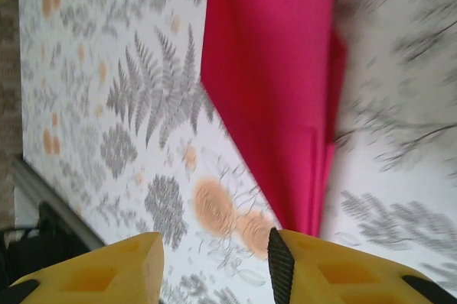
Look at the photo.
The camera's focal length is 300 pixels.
L/R of the pink sheet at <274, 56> w.r.t. gripper - right
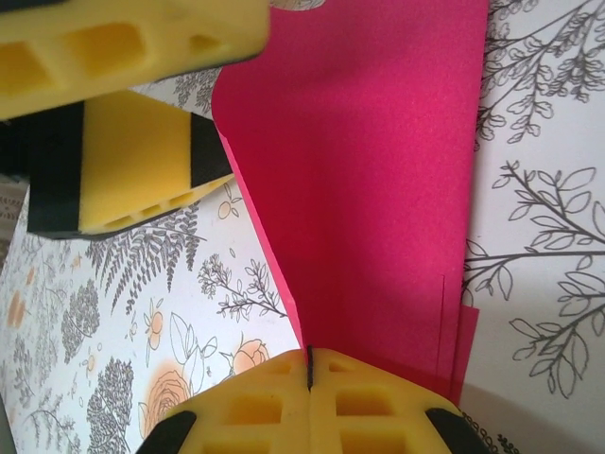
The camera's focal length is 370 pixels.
L/R of the pink paper sheet at <347, 123> w.r.t. gripper - right
